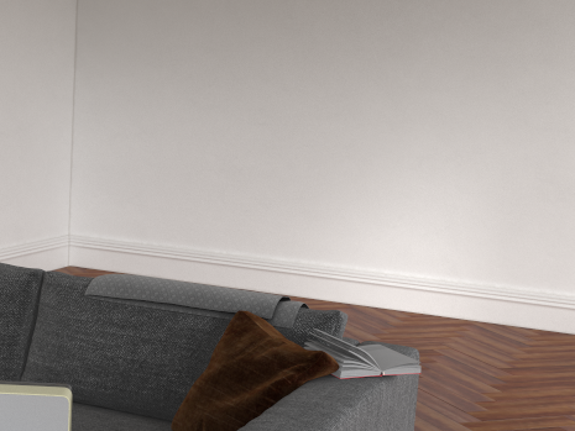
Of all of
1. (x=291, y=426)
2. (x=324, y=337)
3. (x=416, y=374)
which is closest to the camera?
(x=291, y=426)

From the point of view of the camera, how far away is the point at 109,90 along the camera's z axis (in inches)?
320

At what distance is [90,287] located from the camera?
3716 mm

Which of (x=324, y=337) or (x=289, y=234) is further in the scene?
(x=289, y=234)

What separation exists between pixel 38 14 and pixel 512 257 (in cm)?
364

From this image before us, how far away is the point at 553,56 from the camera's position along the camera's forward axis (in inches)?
279

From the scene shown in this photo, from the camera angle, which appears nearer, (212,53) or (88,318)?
(88,318)

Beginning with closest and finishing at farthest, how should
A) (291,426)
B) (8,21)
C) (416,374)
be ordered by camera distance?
(291,426) < (416,374) < (8,21)

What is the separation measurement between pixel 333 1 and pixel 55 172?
7.82 feet

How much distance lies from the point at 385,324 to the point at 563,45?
2.04m

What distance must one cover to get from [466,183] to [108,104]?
2696mm

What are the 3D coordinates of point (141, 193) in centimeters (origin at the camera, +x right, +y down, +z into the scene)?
(-109, -17, 811)

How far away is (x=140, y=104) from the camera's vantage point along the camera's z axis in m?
8.05

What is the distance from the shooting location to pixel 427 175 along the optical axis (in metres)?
7.40

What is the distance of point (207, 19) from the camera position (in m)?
7.81

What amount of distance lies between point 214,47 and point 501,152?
212 centimetres

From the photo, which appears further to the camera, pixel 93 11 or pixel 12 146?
pixel 93 11

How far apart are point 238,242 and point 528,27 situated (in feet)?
7.95

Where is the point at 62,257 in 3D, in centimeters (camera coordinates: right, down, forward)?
(-172, 32, 827)

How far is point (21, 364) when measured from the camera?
12.4ft

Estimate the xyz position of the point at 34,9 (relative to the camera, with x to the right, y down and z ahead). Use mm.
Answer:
(-1775, -1452, 7603)

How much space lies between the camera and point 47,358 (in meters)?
3.70

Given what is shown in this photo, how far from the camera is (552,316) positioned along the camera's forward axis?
7198mm
